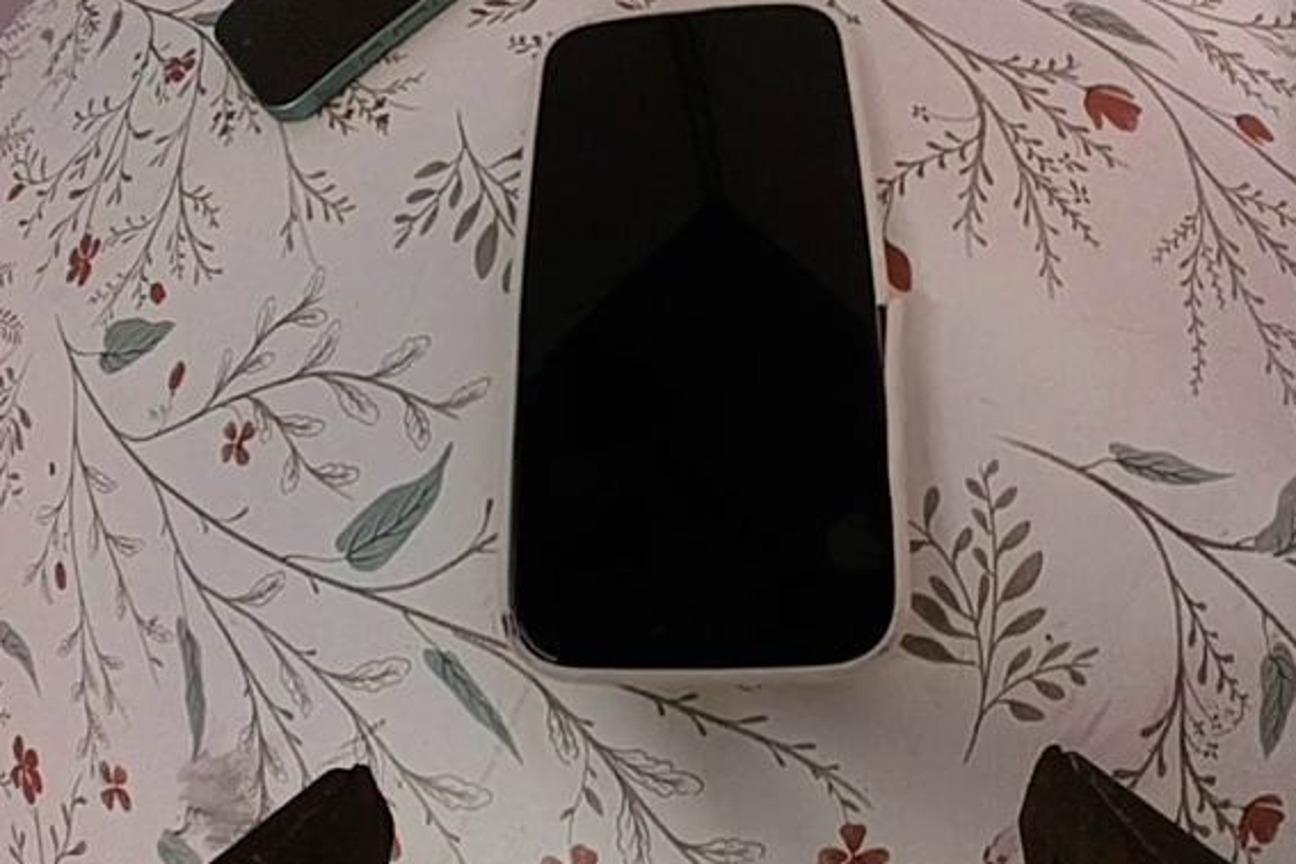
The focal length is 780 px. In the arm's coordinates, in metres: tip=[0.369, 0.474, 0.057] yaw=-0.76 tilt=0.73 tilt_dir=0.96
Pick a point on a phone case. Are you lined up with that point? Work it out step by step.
Phone case: pixel (888, 302)
Going straight down, the gripper lands at: (734, 762)
Offset right in the picture ~ 0.034 m
Offset up in the picture ~ 0.085 m
Picture right, in the arm's axes = (cos(yaw), sin(yaw)) = (cos(-0.76), sin(-0.76)) = (0.725, -0.689)
Picture up, in the arm's axes = (-sin(yaw), cos(yaw)) = (0.689, 0.725)
Move = offset right * picture right + offset up * picture up = 0.034 * (0.725, -0.689) + 0.085 * (0.689, 0.725) = (0.083, 0.038) m
New position = tip + move = (0.369, 0.474) + (0.083, 0.038) = (0.452, 0.512) m
Length of the move = sqrt(0.083**2 + 0.038**2) = 0.091 m
Lined up (within 0.02 m)? 0.091 >= 0.02, so no
